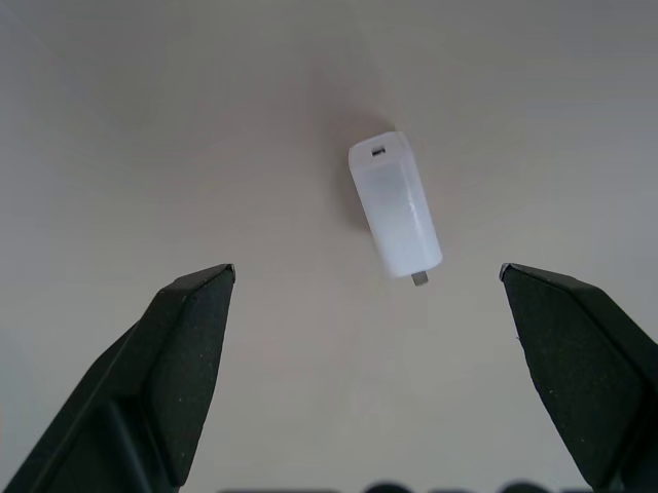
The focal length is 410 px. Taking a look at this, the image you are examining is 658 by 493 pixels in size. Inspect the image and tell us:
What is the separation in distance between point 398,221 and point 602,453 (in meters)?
0.087

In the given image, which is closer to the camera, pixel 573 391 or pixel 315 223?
pixel 573 391

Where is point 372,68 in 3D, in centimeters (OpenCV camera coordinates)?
(1.6, -6.5, 14.6)

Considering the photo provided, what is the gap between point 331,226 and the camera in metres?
0.169

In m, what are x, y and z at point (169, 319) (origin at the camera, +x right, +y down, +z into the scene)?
(-0.027, 0.012, 0.069)

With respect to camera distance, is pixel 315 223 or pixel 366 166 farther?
pixel 315 223

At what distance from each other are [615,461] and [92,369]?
3.33 inches

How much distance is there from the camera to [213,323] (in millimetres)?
88

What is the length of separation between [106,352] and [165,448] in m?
0.018

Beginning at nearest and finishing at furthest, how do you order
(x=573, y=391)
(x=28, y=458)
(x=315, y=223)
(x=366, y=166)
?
(x=28, y=458)
(x=573, y=391)
(x=366, y=166)
(x=315, y=223)

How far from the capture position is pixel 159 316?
69mm

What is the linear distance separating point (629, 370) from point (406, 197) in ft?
0.278

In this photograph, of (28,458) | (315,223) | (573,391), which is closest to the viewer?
(28,458)

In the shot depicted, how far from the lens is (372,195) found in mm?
136

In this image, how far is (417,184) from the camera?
0.444ft

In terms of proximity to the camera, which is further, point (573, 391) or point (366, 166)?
point (366, 166)

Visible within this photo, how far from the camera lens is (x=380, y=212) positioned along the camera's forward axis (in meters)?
0.138

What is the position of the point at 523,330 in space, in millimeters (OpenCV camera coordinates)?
(45, 19, 94)

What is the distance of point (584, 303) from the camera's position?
0.238 feet

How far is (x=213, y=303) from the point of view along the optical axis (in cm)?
8.8

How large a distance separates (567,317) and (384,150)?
0.270 ft

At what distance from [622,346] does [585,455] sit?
0.078ft

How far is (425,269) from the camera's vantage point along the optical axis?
14.6 cm
